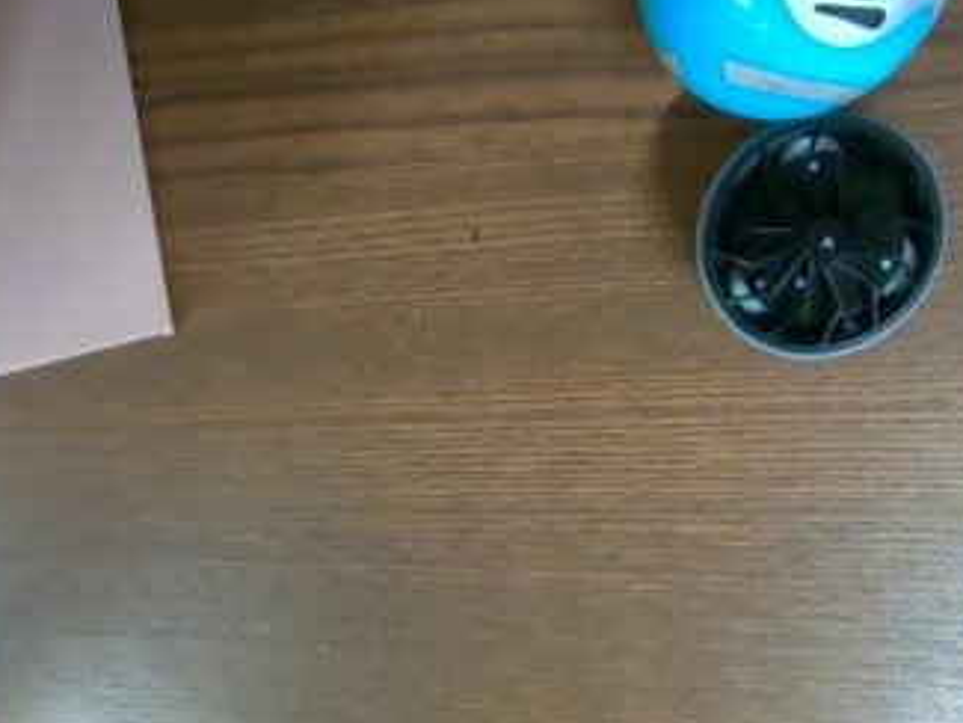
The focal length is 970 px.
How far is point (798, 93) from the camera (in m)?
0.186
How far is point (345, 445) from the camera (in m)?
0.275
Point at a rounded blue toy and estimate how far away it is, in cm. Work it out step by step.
Pixel: (774, 45)
Edges: (659, 48), (917, 48)
Apparent size = 917 - 659 = 258 px
Actual size ≈ 4.8 cm
Distance from the camera = focal length * actual size / apparent size = 970 * 4.8 / 258 = 18.0 cm
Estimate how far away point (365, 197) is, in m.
0.253
